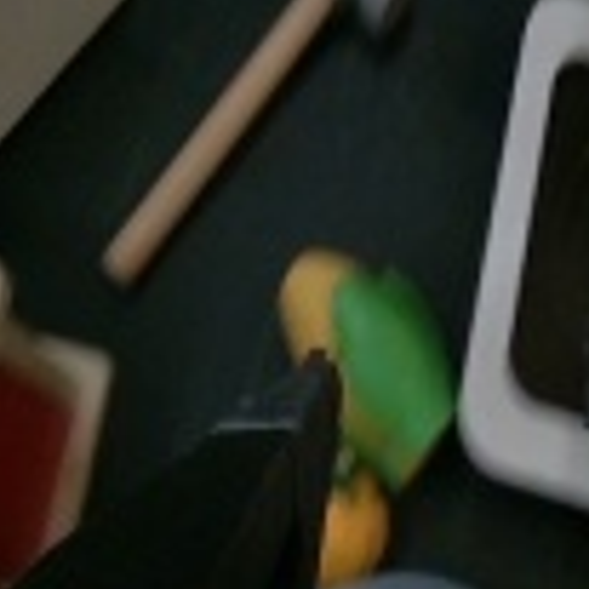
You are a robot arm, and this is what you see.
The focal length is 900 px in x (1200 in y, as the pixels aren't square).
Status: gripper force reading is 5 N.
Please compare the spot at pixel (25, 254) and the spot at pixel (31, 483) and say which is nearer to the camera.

the spot at pixel (31, 483)

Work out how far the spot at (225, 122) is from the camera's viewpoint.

358 mm

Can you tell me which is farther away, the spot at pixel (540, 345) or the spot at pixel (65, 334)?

the spot at pixel (65, 334)

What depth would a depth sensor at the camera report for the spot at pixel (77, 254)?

374 mm

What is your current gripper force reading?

My gripper force reading is 5 N.

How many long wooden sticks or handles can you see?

Just one

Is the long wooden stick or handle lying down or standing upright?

It is lying down flat.

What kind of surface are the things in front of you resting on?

A dark, nearly black surface

